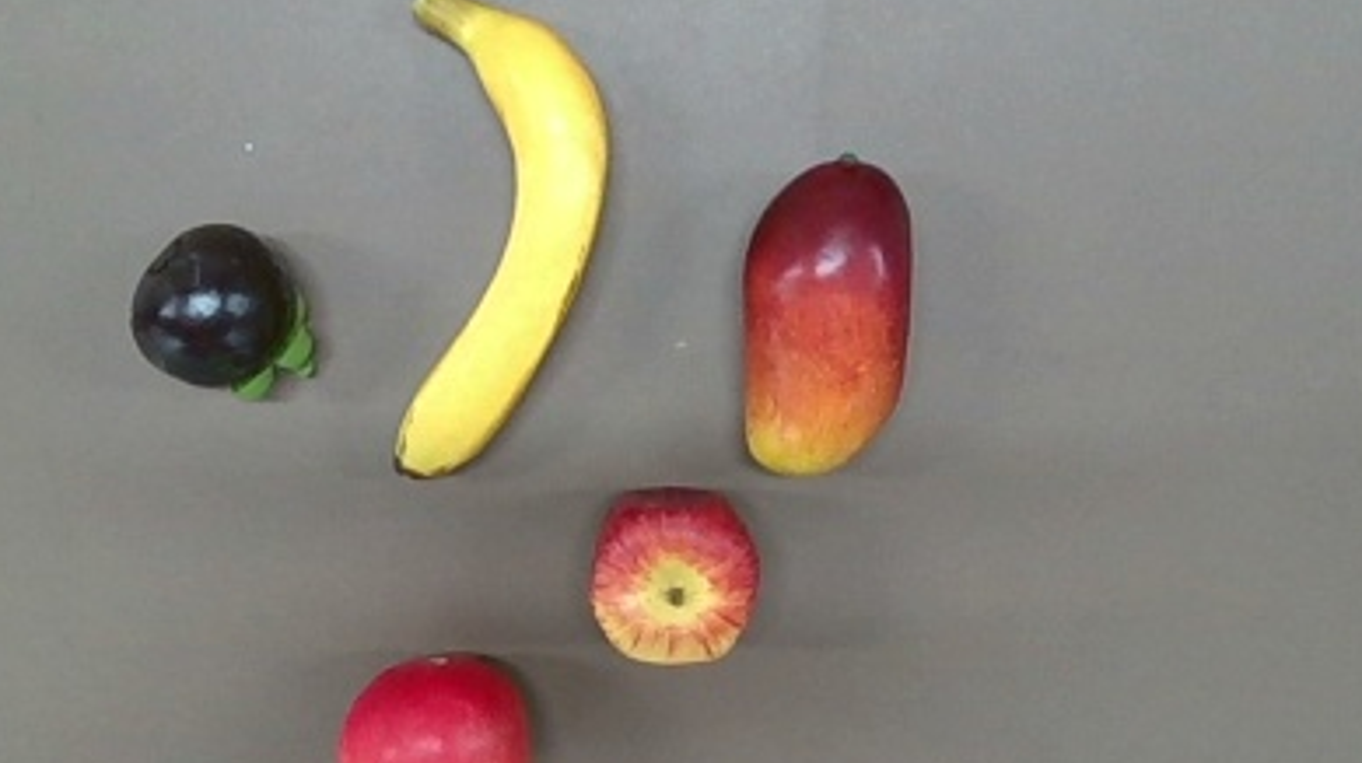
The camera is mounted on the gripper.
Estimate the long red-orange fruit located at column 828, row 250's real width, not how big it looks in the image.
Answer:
About 6.0 cm
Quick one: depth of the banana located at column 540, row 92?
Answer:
About 50.7 cm
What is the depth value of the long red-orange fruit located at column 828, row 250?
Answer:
About 48.9 cm
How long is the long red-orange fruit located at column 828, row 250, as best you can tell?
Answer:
About 11.6 cm
